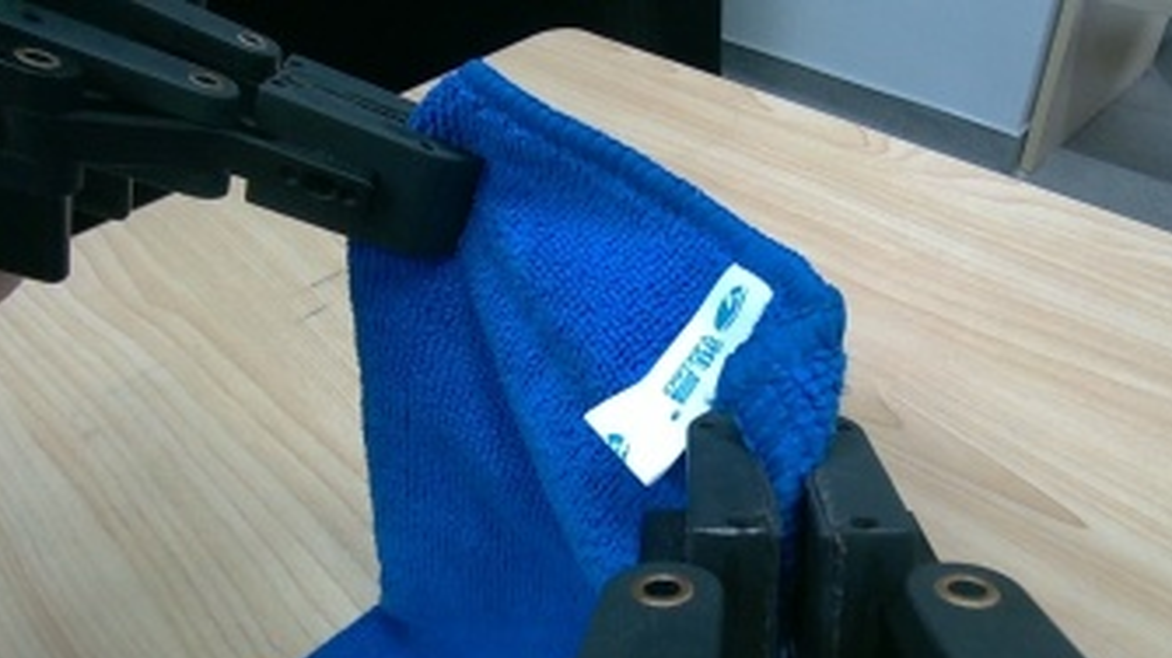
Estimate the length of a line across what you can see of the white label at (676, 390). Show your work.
Real span ≈ 2.9 cm
Edges: (617, 452), (770, 294)
Span in pixels = √((770 − 617)² + (452 − 294)²) = 220 px
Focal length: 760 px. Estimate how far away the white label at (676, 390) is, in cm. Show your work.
Depth = focal length × real span / span in pixels = 760 × 2.9 / 220 = 10.0 cm
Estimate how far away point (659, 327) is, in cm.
10.9
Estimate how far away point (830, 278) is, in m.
0.353
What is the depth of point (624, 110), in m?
0.477
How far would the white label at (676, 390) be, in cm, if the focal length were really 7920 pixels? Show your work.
Depth = focal length × real span / span in pixels = 7920 × 2.9 / 220 = 104.4 cm
